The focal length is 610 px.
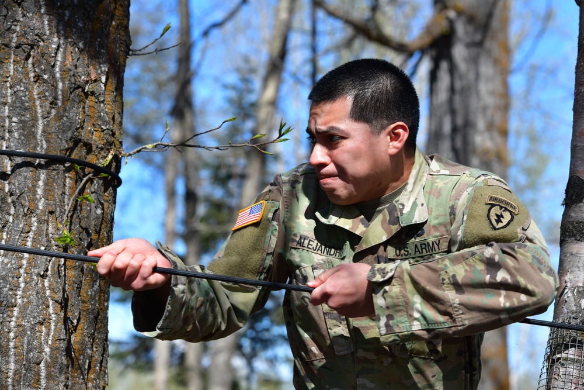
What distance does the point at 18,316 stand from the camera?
2.10 metres

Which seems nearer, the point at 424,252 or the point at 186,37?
the point at 424,252

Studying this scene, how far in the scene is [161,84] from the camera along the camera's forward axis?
1977cm

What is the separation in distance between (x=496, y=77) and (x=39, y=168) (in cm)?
544

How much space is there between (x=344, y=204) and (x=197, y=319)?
79 cm

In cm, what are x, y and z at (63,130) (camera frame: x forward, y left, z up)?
(227, 85, 24)

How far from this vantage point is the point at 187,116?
14.2 metres

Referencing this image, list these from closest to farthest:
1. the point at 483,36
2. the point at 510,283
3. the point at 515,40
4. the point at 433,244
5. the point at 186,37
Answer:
the point at 510,283 → the point at 433,244 → the point at 483,36 → the point at 186,37 → the point at 515,40

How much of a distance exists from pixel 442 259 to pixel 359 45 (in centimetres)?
1251

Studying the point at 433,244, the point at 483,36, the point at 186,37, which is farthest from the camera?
the point at 186,37

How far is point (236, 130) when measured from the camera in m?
16.4

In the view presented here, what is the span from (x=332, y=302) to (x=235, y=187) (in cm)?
1463

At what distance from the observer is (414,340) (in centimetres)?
211

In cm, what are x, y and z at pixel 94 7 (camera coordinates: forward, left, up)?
(241, 78, 74)

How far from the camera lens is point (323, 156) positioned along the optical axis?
8.42 ft

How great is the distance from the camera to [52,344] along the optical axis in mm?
2135

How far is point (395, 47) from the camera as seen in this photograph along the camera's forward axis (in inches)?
277

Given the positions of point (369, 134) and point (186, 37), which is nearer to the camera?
point (369, 134)

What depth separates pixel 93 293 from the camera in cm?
232

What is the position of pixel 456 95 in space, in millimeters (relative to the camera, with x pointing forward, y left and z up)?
(6512, -1761, 1066)

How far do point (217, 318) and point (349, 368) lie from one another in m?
0.58

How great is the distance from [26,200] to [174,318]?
2.22 ft

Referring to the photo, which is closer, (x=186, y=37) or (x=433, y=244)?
(x=433, y=244)
